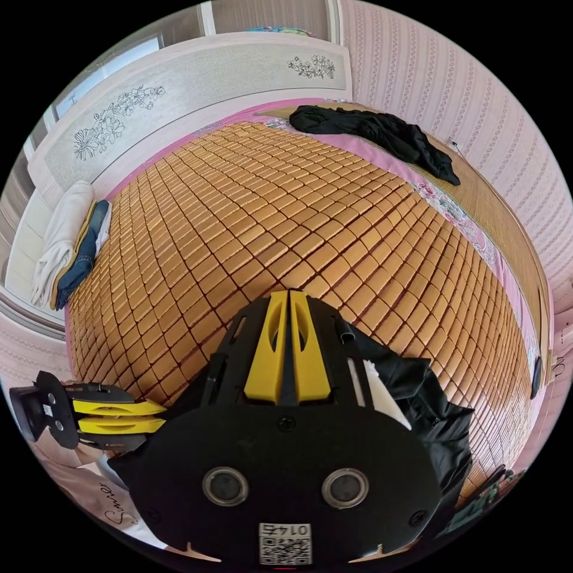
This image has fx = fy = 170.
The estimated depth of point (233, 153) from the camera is 42.0 cm.
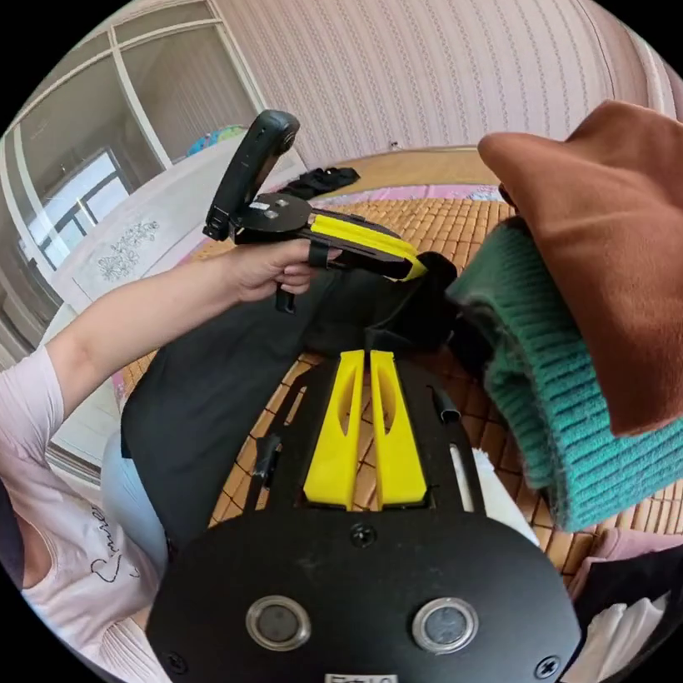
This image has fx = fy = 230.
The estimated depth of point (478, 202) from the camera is 57.6 cm.
